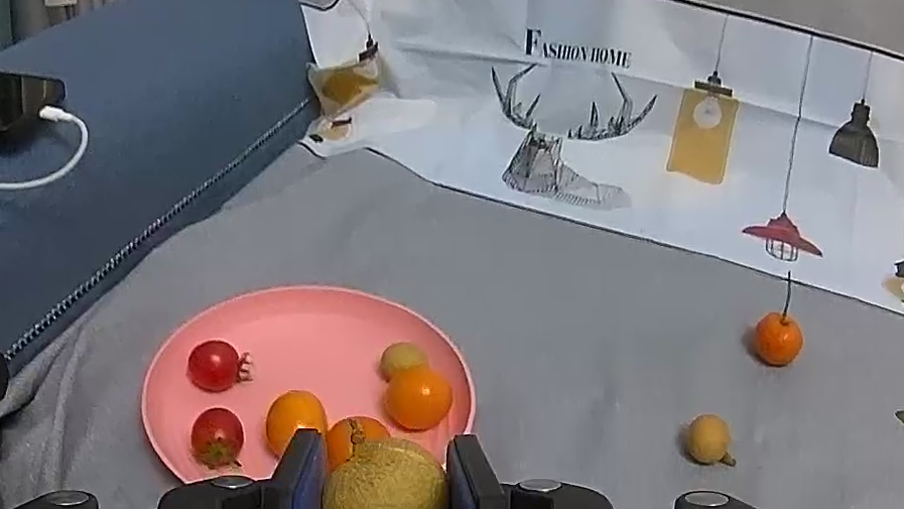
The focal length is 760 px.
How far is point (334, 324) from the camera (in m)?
0.51
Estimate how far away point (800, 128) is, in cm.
69.0
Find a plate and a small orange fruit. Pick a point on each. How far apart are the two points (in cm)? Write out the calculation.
Plate: at (307, 338), depth ~ 50.3 cm
Small orange fruit: at (414, 397), depth ~ 43.6 cm
Difference across the image ~ 7.5 cm
Depth difference = 50.3 - 43.6 = 6.7 cm
Straight-line distance = sqrt(difference across the image**2 + depth difference**2) = sqrt(7.5**2 + 6.7**2) = 10.1 cm
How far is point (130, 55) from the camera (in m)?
0.56
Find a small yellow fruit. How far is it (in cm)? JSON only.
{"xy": [386, 502], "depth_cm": 12.2}
